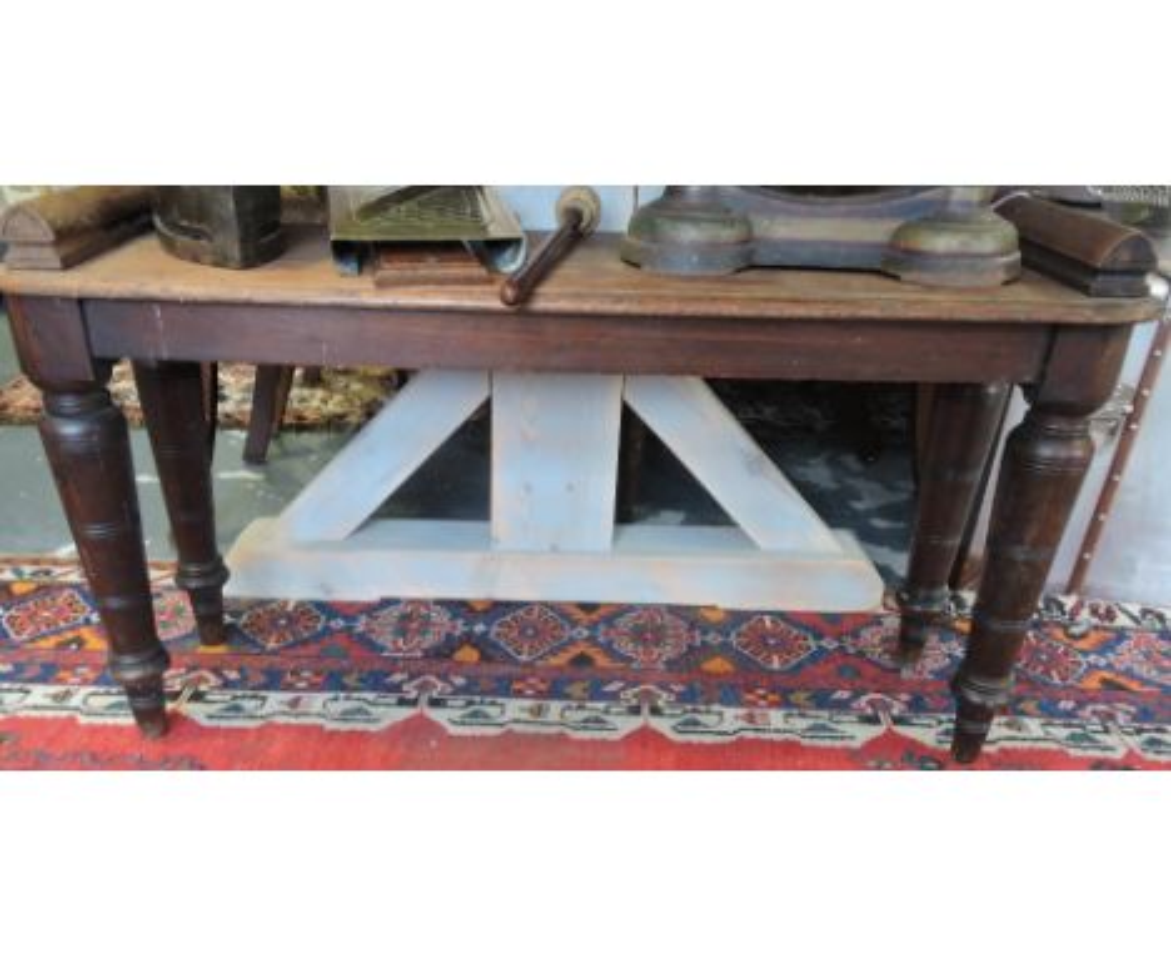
Q: closer to camera: the dark metal object on table located at 826,231 or the white diagonal brace located at 729,461?
A: The dark metal object on table.
Q: Is the white diagonal brace located at 729,461 small enough across to fit a 0.7 feet opening? Write 1 for yes and 0 for no.
A: 1
Q: real length of the dark metal object on table located at 826,231 in feet?
A: 1.3 feet.
Q: Estimate depth: the white wooden trestle frame. In feet, please.
A: 6.5 feet.
